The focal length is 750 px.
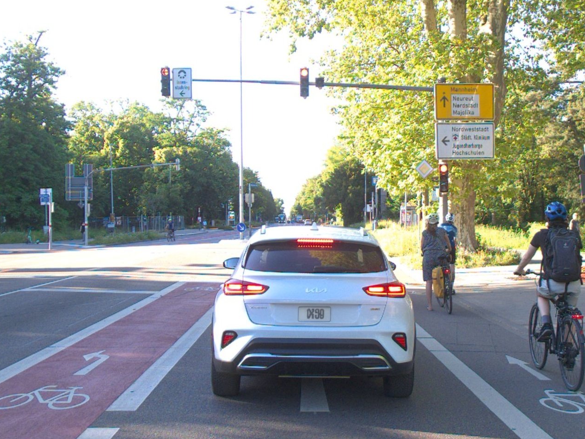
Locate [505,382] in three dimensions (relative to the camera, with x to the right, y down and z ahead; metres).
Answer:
(2.12, 1.54, 7.33)

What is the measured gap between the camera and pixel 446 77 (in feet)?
86.4

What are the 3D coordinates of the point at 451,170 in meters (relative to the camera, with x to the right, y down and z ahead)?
(4.94, -1.45, 22.98)

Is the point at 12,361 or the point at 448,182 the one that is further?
the point at 448,182

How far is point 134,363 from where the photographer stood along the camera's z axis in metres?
8.20

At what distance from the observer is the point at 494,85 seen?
24775mm

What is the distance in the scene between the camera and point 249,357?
614cm

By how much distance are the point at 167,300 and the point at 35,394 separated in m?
7.91

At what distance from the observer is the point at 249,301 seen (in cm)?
615

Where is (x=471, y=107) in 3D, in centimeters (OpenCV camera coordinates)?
(537, -321, 2216)

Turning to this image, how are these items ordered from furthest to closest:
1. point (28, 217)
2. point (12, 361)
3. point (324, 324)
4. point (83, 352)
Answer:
point (28, 217)
point (83, 352)
point (12, 361)
point (324, 324)

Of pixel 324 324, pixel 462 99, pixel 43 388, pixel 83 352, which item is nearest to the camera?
pixel 324 324

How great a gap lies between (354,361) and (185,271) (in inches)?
668

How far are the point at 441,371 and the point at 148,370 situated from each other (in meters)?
3.06

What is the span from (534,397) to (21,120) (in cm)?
6090

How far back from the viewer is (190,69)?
22739 millimetres

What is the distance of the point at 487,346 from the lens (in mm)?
9561

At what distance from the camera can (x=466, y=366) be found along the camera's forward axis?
816cm

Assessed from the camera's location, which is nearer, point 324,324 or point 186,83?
point 324,324

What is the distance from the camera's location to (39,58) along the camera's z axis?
6227cm

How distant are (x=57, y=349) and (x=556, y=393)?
5781mm

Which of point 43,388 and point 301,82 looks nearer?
point 43,388

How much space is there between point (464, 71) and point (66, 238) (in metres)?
45.6
